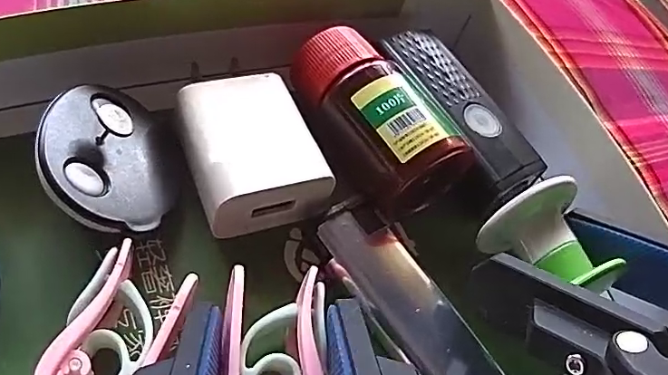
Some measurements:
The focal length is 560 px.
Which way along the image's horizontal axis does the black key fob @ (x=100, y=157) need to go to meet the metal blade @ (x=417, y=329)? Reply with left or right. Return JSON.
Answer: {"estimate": "right"}
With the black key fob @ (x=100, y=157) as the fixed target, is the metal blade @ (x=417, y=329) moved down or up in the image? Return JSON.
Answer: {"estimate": "up"}
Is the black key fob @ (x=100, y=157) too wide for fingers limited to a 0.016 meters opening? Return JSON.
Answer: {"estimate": true}
